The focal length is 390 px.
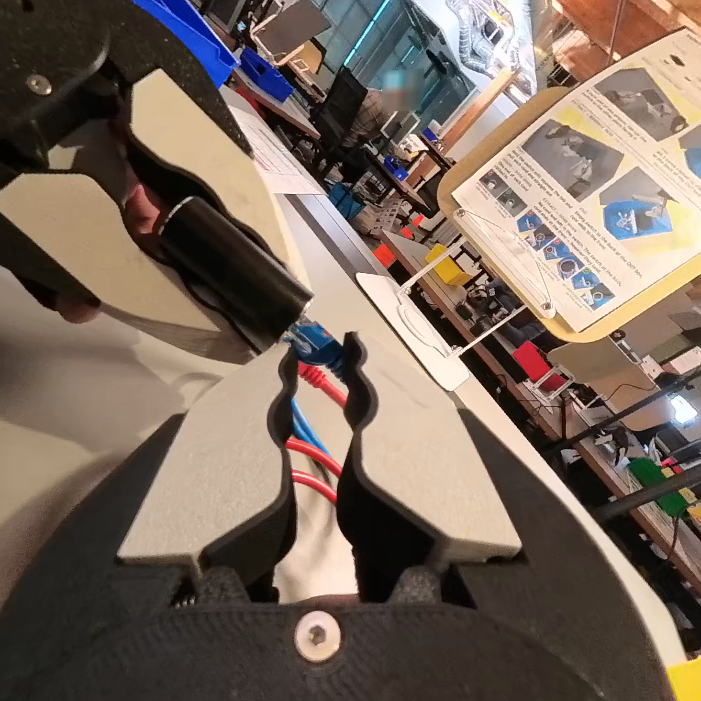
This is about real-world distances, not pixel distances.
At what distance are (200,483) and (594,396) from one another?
7.934 ft

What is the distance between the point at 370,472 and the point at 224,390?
0.05 m

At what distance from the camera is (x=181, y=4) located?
49.9 cm

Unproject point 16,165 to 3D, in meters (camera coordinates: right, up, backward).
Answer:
(-0.108, 0.059, -0.120)

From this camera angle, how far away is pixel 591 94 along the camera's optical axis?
59.3cm

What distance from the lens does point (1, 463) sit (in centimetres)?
14.2

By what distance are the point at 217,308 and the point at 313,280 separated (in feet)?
1.15

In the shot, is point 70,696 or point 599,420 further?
point 599,420

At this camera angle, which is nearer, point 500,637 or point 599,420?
point 500,637

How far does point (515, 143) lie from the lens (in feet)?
2.00

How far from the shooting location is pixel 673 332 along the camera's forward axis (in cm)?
475.0

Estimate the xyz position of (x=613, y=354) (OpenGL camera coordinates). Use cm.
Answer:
(108.7, -2.7, -169.5)

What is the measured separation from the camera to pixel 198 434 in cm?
8.4

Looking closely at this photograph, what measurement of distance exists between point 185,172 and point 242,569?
125 millimetres

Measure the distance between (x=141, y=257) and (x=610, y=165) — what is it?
653mm

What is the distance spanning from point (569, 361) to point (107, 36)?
6.367ft

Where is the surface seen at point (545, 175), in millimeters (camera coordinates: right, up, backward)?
(277, 250, -594)

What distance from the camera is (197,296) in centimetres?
13.1

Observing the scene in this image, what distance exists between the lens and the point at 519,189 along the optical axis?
60.4cm

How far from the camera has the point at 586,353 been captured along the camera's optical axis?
5.601ft
